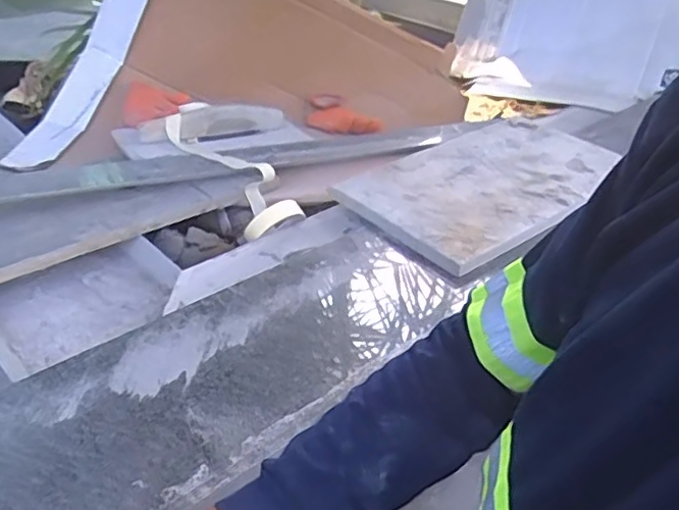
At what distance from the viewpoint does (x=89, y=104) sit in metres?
1.115

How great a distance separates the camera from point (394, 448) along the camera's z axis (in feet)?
1.397

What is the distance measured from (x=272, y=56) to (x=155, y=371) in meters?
0.998

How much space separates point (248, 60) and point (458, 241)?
0.833 meters

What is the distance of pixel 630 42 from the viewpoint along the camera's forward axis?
1.271m

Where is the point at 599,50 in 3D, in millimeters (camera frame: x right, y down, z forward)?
(544, -427, 1309)

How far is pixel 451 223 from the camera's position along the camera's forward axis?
0.801 meters

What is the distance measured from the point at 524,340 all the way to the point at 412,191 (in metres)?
0.495

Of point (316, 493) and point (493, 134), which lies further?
point (493, 134)

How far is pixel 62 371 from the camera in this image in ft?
1.986

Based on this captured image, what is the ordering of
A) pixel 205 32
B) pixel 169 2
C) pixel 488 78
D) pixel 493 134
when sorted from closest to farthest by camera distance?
pixel 493 134
pixel 169 2
pixel 205 32
pixel 488 78

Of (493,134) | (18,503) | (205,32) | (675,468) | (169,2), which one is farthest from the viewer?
(205,32)

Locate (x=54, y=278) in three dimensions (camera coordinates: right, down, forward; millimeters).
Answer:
(-367, 31, 806)

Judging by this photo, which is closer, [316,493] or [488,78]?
[316,493]

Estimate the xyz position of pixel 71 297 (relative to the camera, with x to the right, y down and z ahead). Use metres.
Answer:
(-0.338, 0.053, 0.791)

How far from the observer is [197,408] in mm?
574

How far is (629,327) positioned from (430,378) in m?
0.217

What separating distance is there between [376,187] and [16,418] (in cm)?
52.1

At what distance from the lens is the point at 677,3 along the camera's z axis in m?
1.225

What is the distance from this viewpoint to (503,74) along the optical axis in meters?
1.395

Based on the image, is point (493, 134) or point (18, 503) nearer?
point (18, 503)

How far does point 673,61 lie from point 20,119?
1.324m

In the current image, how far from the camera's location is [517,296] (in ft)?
1.319
